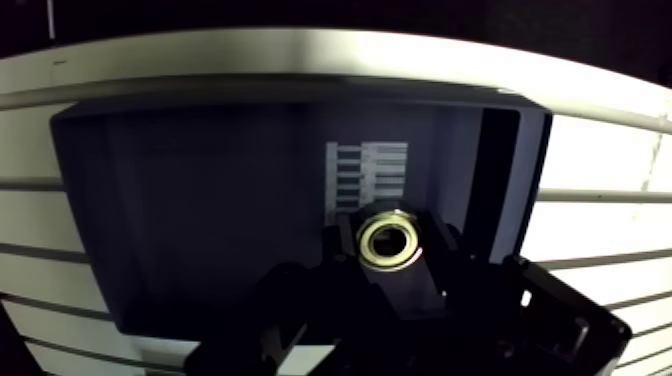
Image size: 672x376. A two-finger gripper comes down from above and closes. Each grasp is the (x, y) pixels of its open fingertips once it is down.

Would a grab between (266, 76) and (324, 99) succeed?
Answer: No

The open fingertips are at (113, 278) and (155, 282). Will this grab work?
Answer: No

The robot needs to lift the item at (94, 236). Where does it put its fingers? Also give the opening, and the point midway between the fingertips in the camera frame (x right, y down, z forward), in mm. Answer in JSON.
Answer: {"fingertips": [[294, 56], [296, 117]], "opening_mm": 25, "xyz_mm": [-10, -41, 147]}

